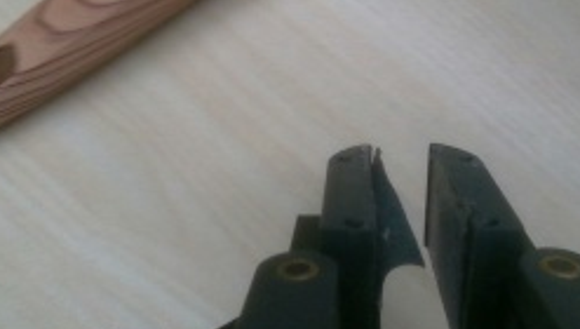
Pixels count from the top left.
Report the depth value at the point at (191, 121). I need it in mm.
150 millimetres
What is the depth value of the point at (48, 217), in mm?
156 millimetres
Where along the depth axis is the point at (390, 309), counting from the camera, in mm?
141 millimetres
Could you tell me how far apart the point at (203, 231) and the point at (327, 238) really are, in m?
0.079 metres
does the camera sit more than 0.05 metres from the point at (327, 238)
yes
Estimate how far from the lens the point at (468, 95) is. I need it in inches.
5.4 inches
